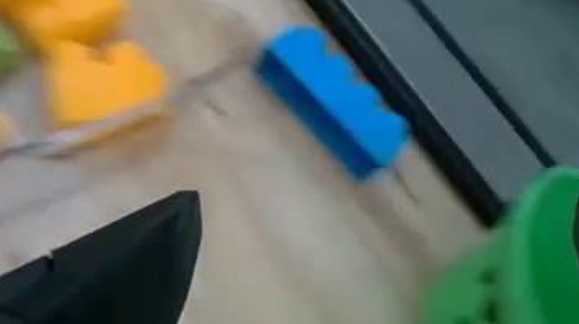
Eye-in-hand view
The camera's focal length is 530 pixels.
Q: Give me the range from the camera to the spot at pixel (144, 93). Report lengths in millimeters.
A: around 329 mm
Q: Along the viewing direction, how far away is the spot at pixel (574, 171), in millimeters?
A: around 320 mm
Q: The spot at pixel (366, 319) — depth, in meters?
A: around 0.372 m
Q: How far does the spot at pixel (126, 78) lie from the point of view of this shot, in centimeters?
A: around 33.0 cm
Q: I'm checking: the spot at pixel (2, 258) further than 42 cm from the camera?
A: no
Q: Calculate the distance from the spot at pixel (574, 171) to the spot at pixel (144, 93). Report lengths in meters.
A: around 0.271 m
